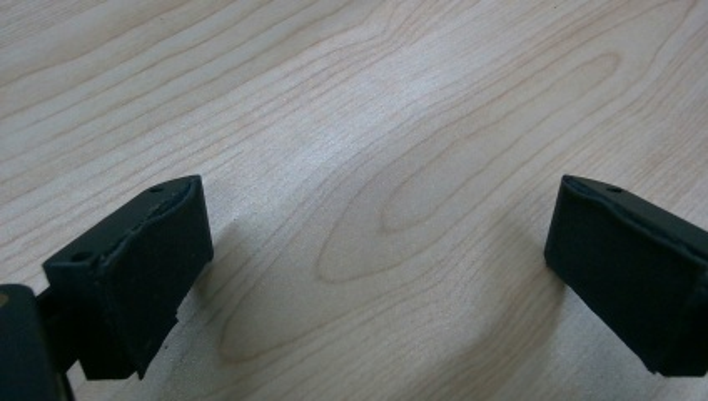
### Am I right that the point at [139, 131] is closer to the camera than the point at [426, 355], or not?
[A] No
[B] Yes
[A]

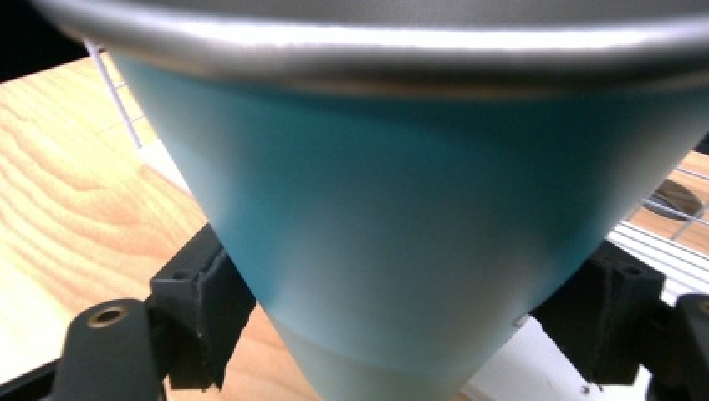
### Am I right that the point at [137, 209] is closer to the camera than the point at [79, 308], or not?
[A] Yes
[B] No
[B]

